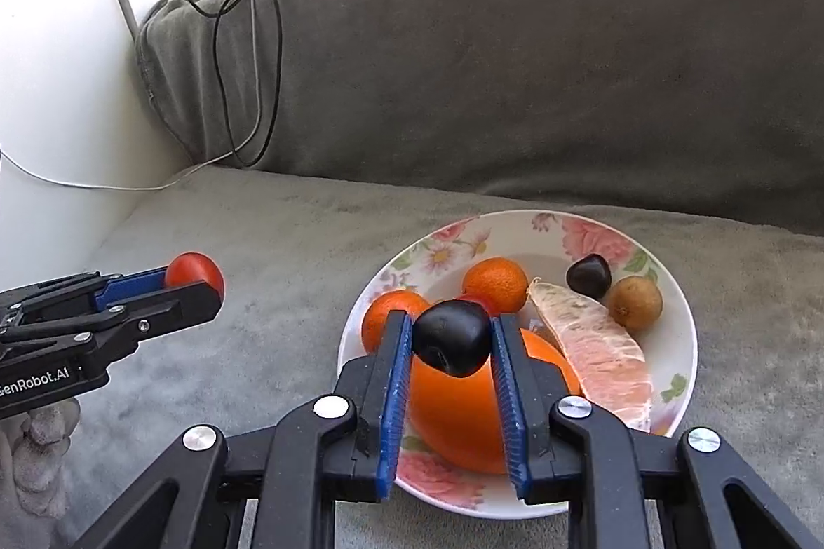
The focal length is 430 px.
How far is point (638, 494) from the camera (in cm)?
5.3
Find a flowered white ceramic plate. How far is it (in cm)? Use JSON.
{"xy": [674, 334], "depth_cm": 18.5}
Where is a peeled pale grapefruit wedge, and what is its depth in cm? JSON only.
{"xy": [598, 348], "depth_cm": 18.2}
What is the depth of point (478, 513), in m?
0.139
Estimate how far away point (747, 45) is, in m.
0.204
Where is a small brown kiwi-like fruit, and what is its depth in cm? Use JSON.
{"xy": [635, 304], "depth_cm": 18.7}
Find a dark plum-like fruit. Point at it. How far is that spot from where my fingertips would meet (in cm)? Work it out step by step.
Where the fingertips would meet: pixel (448, 334), depth ≈ 12.9 cm
Dark plum-like fruit: pixel (588, 276), depth ≈ 22.0 cm
Forward = object depth − fingertip depth = 22.0 − 12.9 = 9.1 cm
Right of the fingertips ≈ 7.5 cm
Down from the fingertips ≈ -0.4 cm
Distance = √(forward² + right² + down²) = √(9.1² + 7.5² + (-0.4)²) = 11.8 cm
